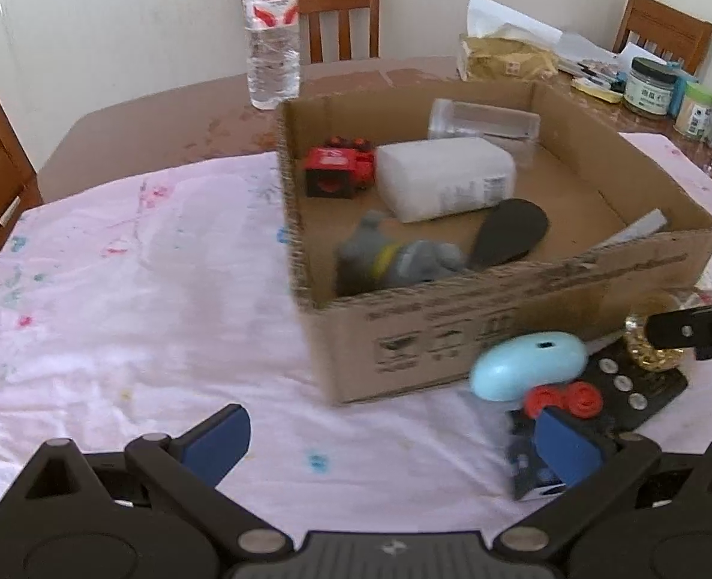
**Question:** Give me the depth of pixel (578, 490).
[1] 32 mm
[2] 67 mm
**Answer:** 2

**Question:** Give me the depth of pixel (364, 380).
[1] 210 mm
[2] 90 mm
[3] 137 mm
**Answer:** 1

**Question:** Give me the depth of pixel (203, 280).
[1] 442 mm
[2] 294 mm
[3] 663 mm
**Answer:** 2

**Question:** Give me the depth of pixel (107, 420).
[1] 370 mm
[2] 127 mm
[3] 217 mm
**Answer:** 3

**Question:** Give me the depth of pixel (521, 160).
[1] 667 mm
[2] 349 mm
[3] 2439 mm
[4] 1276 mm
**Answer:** 2

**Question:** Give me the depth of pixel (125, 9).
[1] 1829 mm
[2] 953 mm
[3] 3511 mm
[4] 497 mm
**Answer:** 2

